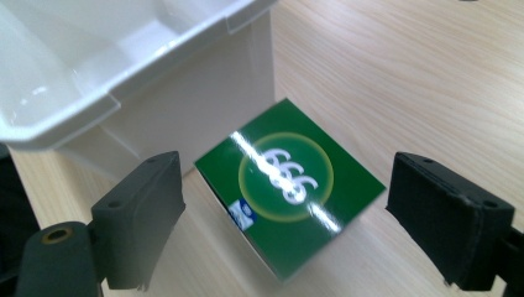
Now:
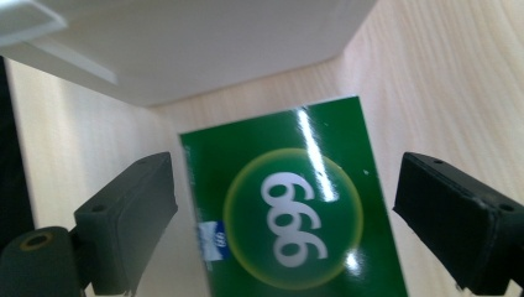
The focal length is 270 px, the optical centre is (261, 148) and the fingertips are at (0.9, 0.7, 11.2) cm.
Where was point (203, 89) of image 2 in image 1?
[192, 162]
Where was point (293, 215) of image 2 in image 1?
[285, 171]
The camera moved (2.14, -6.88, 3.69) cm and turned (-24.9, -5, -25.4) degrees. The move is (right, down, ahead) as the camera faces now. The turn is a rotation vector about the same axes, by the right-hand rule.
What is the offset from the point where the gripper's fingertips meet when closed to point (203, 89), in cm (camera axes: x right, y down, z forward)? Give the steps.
Match in image 1: (192, 162)
Lens distortion: small
With the camera's turn undone = (192, 162) rotated by (24.9, 5, 25.4) degrees = (239, 15)
Parallax in y = 15 - 89 = -74 px
Pixels from centre = 15 - 148 = -133 px
Depth = (focal length * move down - pixels from centre * move ahead) / parallax = (270 * (-6.88) - (-133) * 3.69) / (-74) = (-1857.6 - (-490.77)) / (-74) = -1366.83 / (-74) = 18.5 cm
Right of the camera = (x - centre x) * depth / focal length = (203 - 261) * 18.5 / 270 = -4.0 cm
Down from the camera = (y - centre y) * depth / focal length = (89 - 148) * 18.5 / 270 = -4.0 cm
From the fingertips = (right, down, depth) - fingertips = (-4.0, -4.0, 18.5) - (0.9, 0.7, 11.2) = (-4.9, -4.7, 7.3) cm
Between the fingers? no
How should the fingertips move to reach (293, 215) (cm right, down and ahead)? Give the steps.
Match in image 1: (285, 171)
Lens distortion: small
With the camera's turn undone = (285, 171) rotated by (24.9, 5, 25.4) degrees = (324, 68)
Parallax in y = 68 - 215 = -147 px
Pixels from centre = 68 - 148 = -80 px
Depth = (focal length * move down - pixels from centre * move ahead) / parallax = (270 * (-6.88) - (-80) * 3.69) / (-147) = (-1857.6 - (-295.2)) / (-147) = -1562.4 / (-147) = 10.6 cm
Right of the camera = (x - centre x) * depth / focal length = (293 - 261) * 10.6 / 270 = 1.3 cm
Down from the camera = (y - centre y) * depth / focal length = (215 - 148) * 10.6 / 270 = 2.6 cm
From the fingertips = (right, down, depth) - fingertips = (1.3, 2.6, 10.6) - (0.9, 0.7, 11.2) = (0.4, 1.9, -0.6) cm
Between the fingers? maybe
